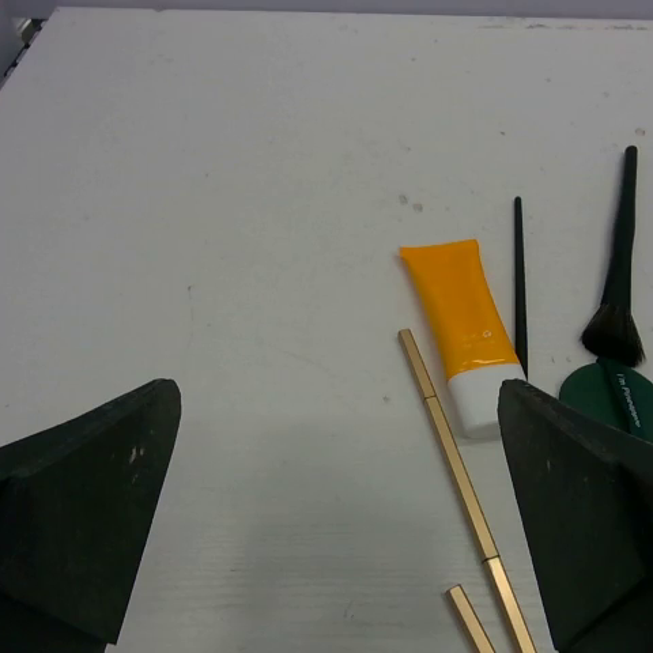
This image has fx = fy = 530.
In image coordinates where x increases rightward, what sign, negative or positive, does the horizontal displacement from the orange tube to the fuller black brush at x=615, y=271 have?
Positive.

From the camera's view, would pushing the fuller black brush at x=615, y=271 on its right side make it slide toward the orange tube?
Yes.

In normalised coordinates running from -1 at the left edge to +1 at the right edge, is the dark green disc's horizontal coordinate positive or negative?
Positive.

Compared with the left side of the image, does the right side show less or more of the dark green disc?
More.

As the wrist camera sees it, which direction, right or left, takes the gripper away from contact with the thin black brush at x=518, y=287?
Left.

